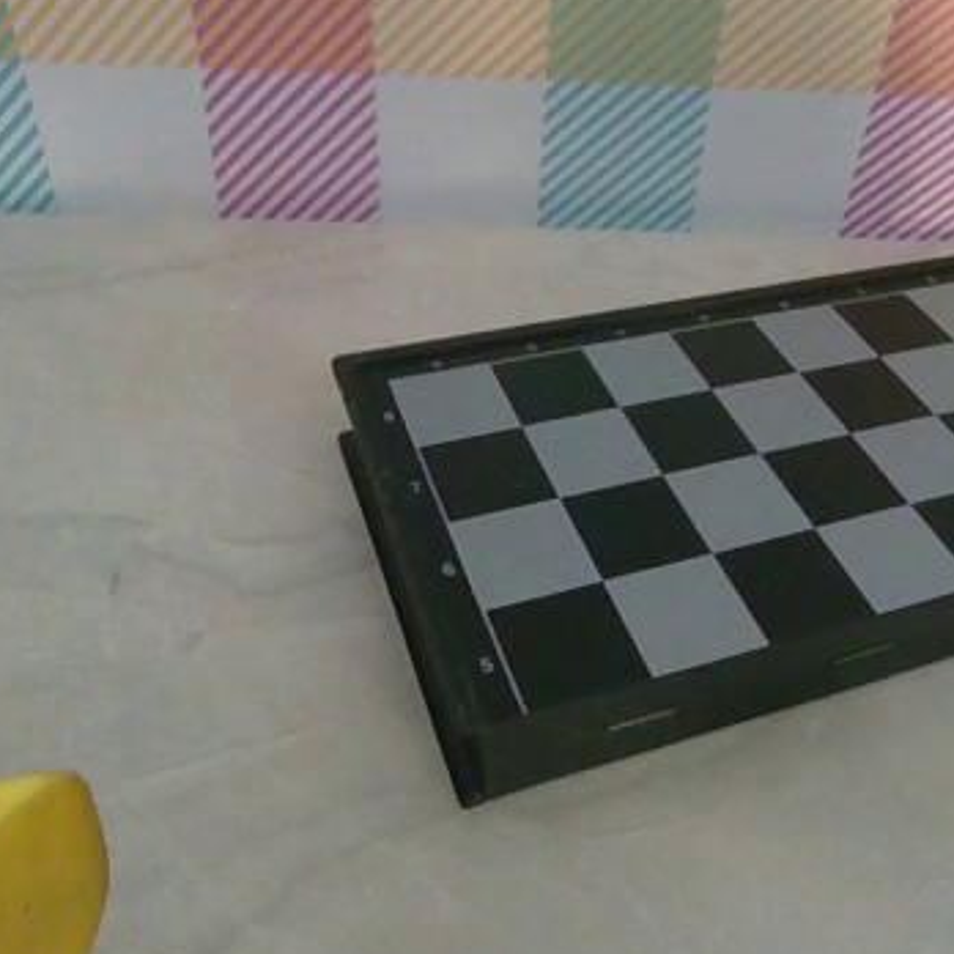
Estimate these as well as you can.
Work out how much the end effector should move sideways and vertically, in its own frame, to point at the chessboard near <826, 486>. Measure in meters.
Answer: right 0.094 m and down 0.119 m
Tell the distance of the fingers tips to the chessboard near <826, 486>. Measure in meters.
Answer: roughly 0.311 m
